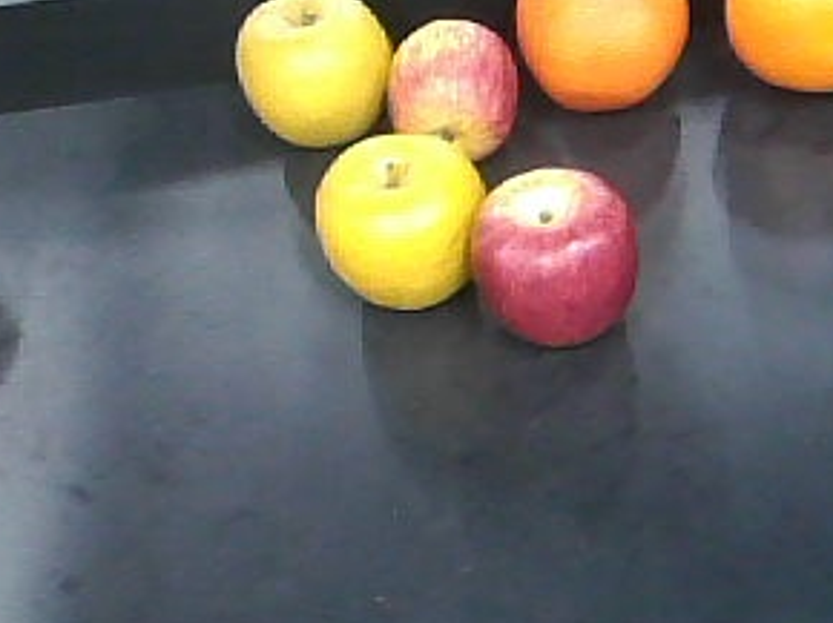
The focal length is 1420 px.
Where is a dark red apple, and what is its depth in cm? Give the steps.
Location: (558, 231)
Endpoints: (555, 167), (555, 345)
Span in pixels = 345 - 167 = 178 px
Real span ~ 7.8 cm
Distance from the camera = focal length * real span / span in pixels = 1420 * 7.8 / 178 = 62.2 cm
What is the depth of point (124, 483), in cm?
62.1
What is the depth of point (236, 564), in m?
0.589
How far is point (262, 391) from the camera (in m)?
0.650
